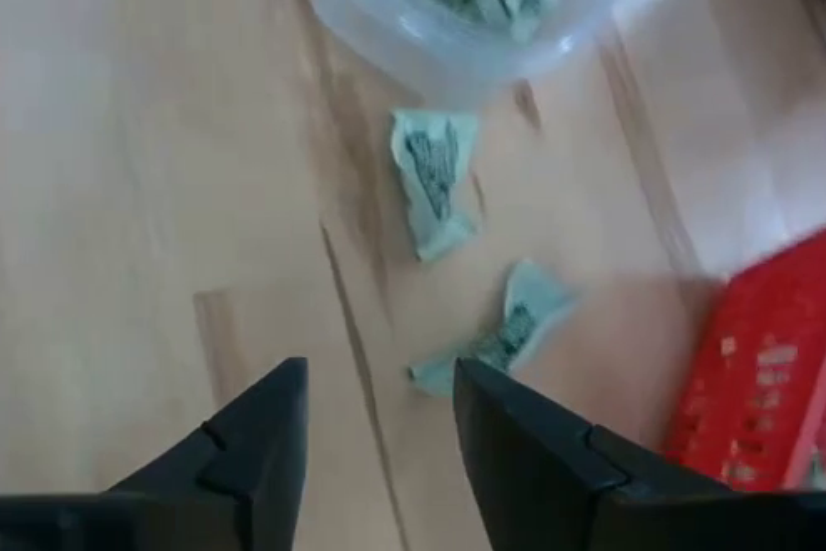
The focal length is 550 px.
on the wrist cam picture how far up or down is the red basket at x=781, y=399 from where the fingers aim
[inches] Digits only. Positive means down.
0.7
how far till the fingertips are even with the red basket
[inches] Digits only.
1.0
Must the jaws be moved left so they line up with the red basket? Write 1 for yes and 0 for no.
0
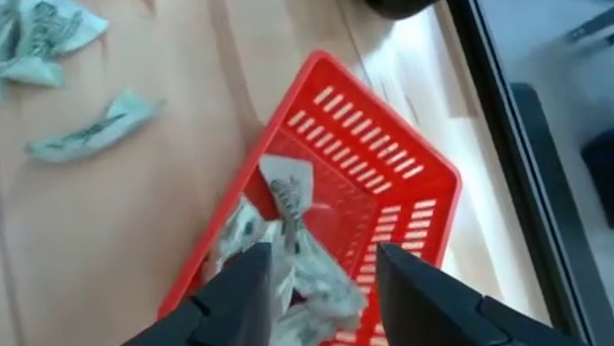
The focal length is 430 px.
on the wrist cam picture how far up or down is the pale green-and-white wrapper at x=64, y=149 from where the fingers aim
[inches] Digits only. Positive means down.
-0.3
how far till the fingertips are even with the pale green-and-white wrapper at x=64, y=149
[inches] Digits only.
3.3
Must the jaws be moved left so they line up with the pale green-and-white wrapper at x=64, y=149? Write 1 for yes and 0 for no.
1
